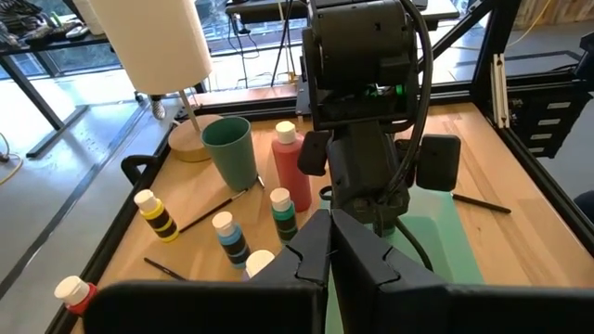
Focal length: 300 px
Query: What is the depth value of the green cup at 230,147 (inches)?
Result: 19.2 inches.
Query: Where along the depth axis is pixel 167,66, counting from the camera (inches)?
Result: Around 20.4 inches.
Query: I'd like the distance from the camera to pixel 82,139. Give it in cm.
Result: About 246.7 centimeters from the camera.
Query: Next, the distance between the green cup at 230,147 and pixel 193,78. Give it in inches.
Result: ~6.7 inches
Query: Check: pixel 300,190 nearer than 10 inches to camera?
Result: no
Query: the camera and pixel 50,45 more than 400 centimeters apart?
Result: no
